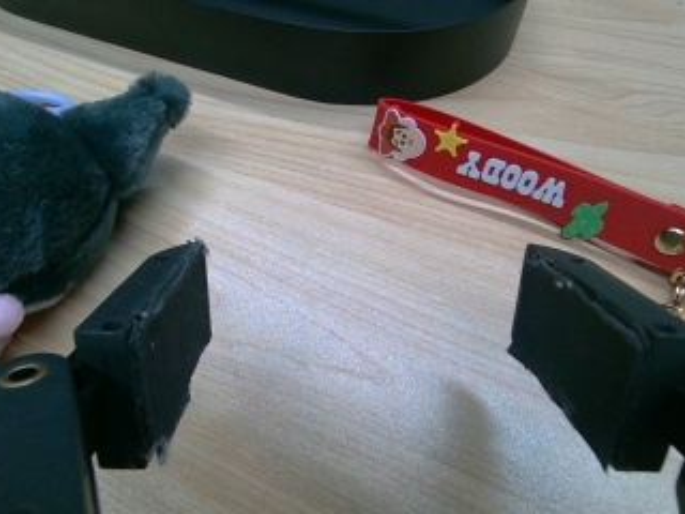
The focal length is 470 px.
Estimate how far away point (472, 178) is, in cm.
14.7
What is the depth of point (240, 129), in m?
0.174
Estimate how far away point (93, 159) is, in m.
0.123
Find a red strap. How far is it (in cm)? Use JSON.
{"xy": [446, 146], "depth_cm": 14.6}
